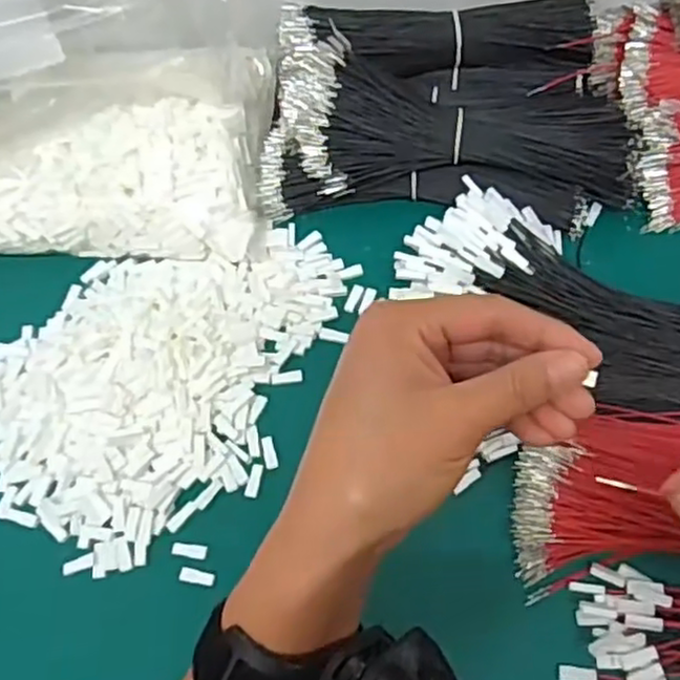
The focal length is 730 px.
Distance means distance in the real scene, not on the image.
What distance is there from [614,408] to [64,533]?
336 millimetres

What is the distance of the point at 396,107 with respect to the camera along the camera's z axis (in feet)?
1.573

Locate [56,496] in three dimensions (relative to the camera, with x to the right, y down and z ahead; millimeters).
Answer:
(-165, 93, 463)

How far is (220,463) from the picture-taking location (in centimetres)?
45.7

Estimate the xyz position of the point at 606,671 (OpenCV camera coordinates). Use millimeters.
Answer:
(143, 176, 379)

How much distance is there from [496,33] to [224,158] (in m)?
0.217

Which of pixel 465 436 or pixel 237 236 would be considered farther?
pixel 237 236

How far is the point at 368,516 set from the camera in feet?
0.832

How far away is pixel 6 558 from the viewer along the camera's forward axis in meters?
0.593

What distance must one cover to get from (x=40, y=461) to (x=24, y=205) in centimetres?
17.4

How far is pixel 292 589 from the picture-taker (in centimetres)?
25.8

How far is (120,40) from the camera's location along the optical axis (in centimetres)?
54.9

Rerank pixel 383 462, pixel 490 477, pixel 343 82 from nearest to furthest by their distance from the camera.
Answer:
pixel 383 462
pixel 490 477
pixel 343 82

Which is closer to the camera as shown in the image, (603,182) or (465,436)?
(465,436)

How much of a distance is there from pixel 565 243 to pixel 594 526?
19.8 centimetres

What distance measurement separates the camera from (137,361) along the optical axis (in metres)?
0.476

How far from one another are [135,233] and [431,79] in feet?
0.787

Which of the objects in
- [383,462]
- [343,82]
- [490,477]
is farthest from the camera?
[343,82]

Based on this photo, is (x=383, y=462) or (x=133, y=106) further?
(x=133, y=106)

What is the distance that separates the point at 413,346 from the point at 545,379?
5.2 cm

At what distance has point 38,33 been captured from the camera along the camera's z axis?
0.529m

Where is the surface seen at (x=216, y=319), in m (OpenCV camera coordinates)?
(-0.077, -0.014, 0.486)

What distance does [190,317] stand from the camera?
486 millimetres
